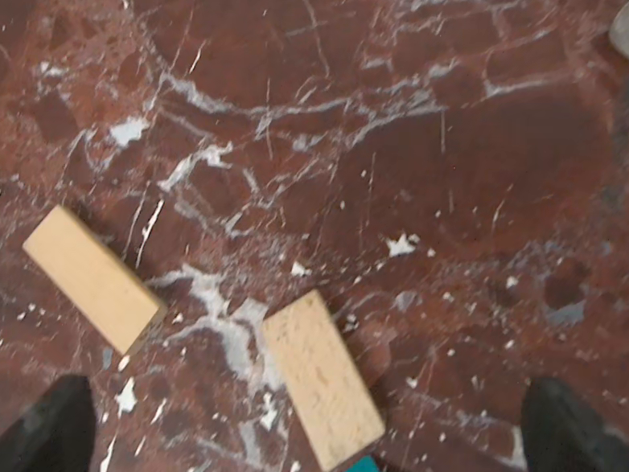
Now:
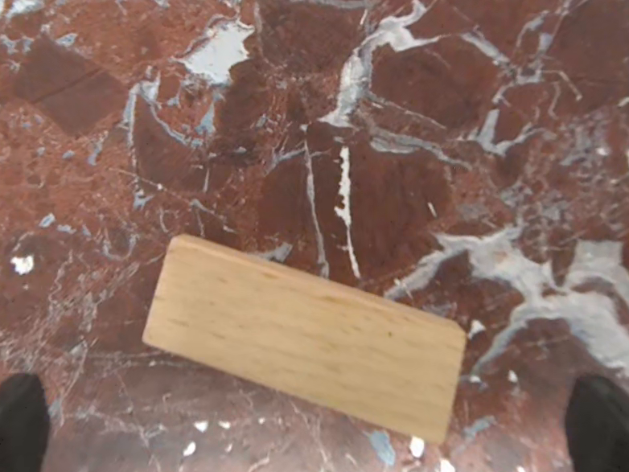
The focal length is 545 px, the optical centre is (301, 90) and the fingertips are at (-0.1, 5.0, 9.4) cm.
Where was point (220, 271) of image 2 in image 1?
[69, 229]
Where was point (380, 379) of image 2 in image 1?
[110, 311]
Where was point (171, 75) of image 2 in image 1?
[102, 132]
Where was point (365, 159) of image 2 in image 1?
[168, 211]
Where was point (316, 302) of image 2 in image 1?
[102, 261]
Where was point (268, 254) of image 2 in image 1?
[102, 236]
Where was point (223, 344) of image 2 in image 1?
[55, 265]
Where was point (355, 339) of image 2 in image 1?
[109, 286]
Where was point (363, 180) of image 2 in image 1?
[162, 221]
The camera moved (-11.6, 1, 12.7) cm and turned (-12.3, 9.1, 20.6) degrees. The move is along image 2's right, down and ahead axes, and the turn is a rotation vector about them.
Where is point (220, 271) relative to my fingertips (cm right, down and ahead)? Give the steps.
Match in image 1: (69, 229)
Lens distortion: small
Without the rotation = (69, 229) rotated by (12.3, -9.1, -20.6) degrees = (21, 207)
Disparity in x = 21 - 220 = -199 px
Pixels from centre = 21 - 301 = -280 px
Depth = (focal length · move right - pixels from centre · move ahead) / disparity = (545 · (-11.6) - (-280) · 12.7) / (-199) = (-6322 - (-3556)) / (-199) = -2766 / (-199) = 13.9 cm
Right of the camera ≈ -2.1 cm
Down from the camera ≈ 4.3 cm
Offset = (right, down, depth) - fingertips = (-2.1, 4.3, 13.9) - (-0.1, 5.0, 9.4) = (-2.0, -0.7, 4.5) cm
Between the fingers? no
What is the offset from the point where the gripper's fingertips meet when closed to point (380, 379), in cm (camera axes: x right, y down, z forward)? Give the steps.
Match in image 1: (110, 311)
Lens distortion: small
Without the rotation = (110, 311) rotated by (12.3, -9.1, -20.6) degrees = (97, 260)
Disparity in x = 97 - 380 = -283 px
Pixels from centre = 97 - 301 = -204 px
Depth = (focal length · move right - pixels from centre · move ahead) / disparity = (545 · (-11.6) - (-204) · 12.7) / (-283) = (-6322 - (-2590.8)) / (-283) = -3731.2 / (-283) = 13.2 cm
Right of the camera ≈ 1.9 cm
Down from the camera ≈ 6.5 cm
Offset = (right, down, depth) - fingertips = (1.9, 6.5, 13.2) - (-0.1, 5.0, 9.4) = (2.0, 1.5, 3.8) cm
Between the fingers? no
